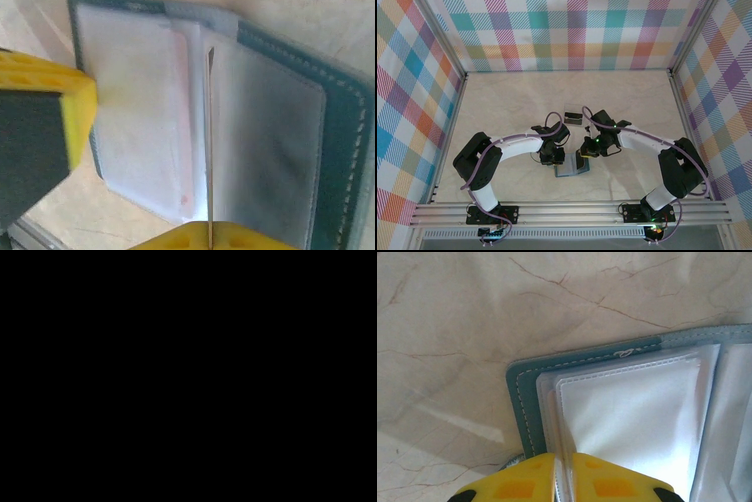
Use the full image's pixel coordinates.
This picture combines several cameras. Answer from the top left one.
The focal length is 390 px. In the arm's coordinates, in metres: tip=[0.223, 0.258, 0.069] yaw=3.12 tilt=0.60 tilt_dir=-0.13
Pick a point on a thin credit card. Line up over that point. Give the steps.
Thin credit card: pixel (210, 144)
Going straight down, the gripper lands at: (291, 153)
Gap right in the image: about -0.032 m
Gap up in the image: about -0.006 m (measured parallel to the ground, though from here the point appears above the landing spot)
Image right, in the arm's axes = (cos(yaw), sin(yaw)) = (cos(3.12), sin(3.12)) = (-1.000, 0.022)
Image up, in the arm's axes = (-sin(yaw), cos(yaw)) = (-0.022, -1.000)
Move = gap right * image right + gap up * image up = -0.032 * (-1.000, 0.022) + (-0.006) * (-0.022, -1.000) = (0.032, 0.005) m
Target = tip + move = (0.223, 0.258) + (0.032, 0.005) = (0.255, 0.263) m
Length of the move = sqrt(0.032^2 + 0.005^2) = 0.032 m
Lined up before the move (within 0.02 m)? 0.032 >= 0.02, so no
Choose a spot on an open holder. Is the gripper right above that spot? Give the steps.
Open holder: pixel (343, 144)
Going straight down, the gripper lands at: (291, 153)
Gap right in the image: about 0.017 m
Gap up in the image: about 0.008 m
Image right, in the arm's axes = (cos(yaw), sin(yaw)) = (cos(3.12), sin(3.12)) = (-1.000, 0.022)
Image up, in the arm's axes = (-sin(yaw), cos(yaw)) = (-0.022, -1.000)
Move = gap right * image right + gap up * image up = 0.017 * (-1.000, 0.022) + 0.008 * (-0.022, -1.000) = (-0.017, -0.008) m
Target = tip + move = (0.223, 0.258) + (-0.017, -0.008) = (0.206, 0.250) m
Length of the move = sqrt((-0.017)^2 + (-0.008)^2) = 0.019 m
Lined up (within 0.02 m)? 0.019 < 0.02, so yes
